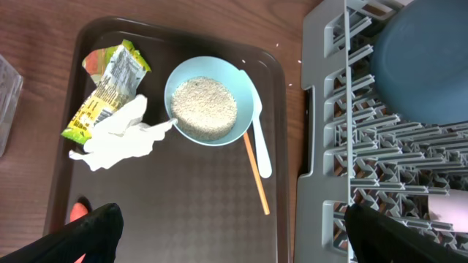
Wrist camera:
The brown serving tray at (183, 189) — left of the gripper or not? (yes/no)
Yes

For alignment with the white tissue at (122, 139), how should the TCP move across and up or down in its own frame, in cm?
Left: 12.9 cm; down: 5.5 cm

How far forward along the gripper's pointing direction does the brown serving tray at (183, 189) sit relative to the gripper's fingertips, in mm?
179 mm

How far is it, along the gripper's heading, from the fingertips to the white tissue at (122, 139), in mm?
168 mm

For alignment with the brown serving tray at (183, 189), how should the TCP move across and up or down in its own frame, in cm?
Left: 7.0 cm; down: 13.6 cm

